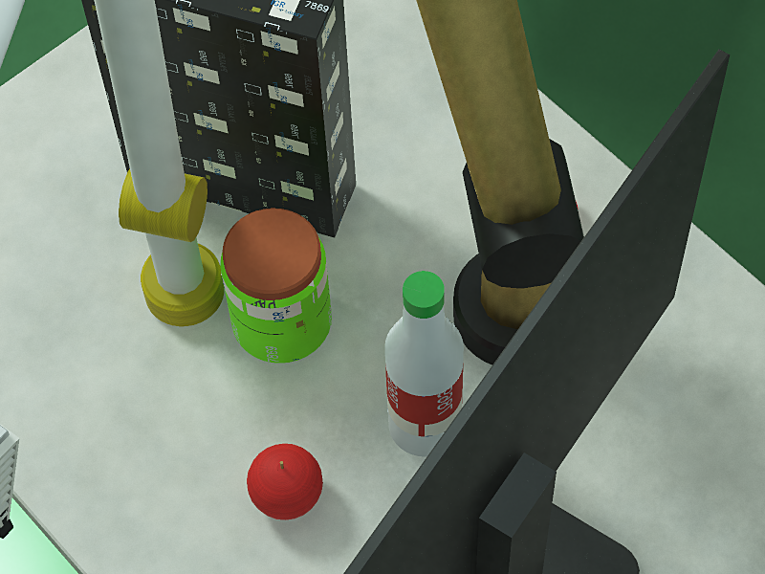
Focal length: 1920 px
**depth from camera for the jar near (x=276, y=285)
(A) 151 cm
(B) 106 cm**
(A)

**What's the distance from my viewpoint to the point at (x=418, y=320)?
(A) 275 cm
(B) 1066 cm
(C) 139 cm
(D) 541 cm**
(C)

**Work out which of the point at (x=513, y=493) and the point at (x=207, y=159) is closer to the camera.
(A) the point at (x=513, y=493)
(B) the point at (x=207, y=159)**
(A)

